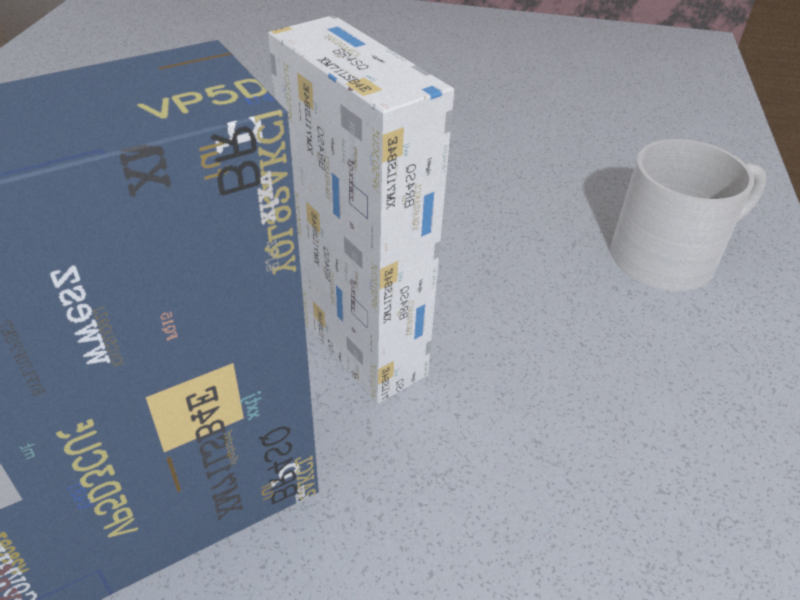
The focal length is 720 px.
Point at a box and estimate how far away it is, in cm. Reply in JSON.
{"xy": [365, 195], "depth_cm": 33.1}
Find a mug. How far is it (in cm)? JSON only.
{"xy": [678, 224], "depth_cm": 46.7}
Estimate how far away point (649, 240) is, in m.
0.486
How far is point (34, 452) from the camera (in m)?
0.256
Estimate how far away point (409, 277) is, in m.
0.368
